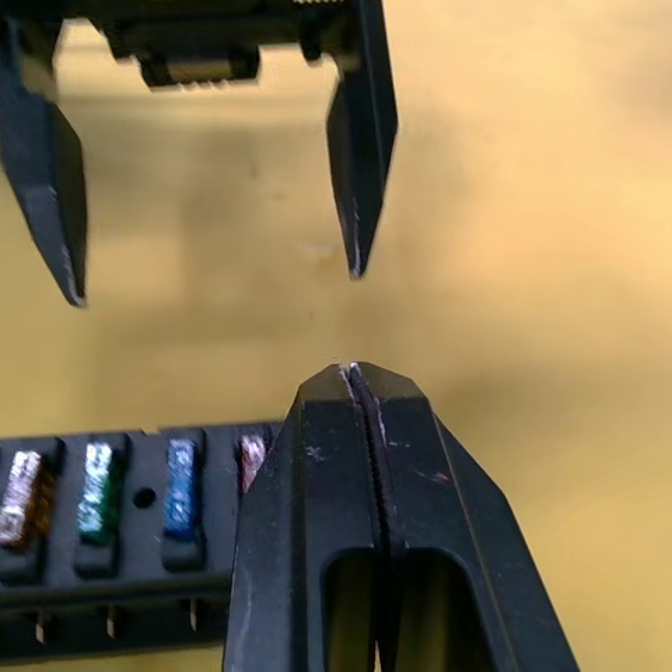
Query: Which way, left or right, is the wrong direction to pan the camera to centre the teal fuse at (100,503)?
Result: right
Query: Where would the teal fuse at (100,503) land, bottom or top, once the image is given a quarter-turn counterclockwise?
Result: bottom
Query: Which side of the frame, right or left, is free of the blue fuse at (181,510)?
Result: right
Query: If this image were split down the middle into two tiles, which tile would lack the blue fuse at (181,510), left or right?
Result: right
